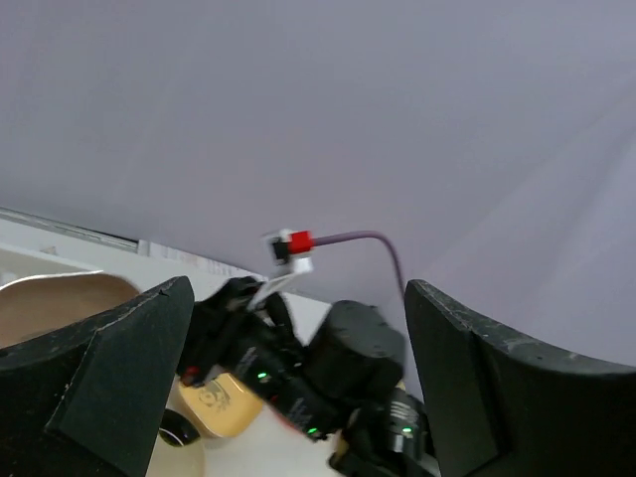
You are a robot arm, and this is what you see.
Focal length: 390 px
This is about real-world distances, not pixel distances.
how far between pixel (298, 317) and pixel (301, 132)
The distance of pixel (298, 317) from pixel (301, 132) is about 44.4 centimeters.
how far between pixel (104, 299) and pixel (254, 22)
The distance of pixel (104, 299) from pixel (254, 22) is about 44.4 centimeters.
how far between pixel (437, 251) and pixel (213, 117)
The distance of pixel (437, 251) from pixel (213, 117) is about 71.8 centimeters.
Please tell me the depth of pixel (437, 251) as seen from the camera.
Pixel (437, 251) appears at a camera distance of 109.1 centimeters.
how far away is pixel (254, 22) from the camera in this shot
The image puts pixel (254, 22) at a depth of 56.9 centimeters.
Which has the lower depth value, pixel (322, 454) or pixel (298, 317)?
Of the two, pixel (322, 454) and pixel (298, 317), the one nearest the camera is pixel (322, 454).
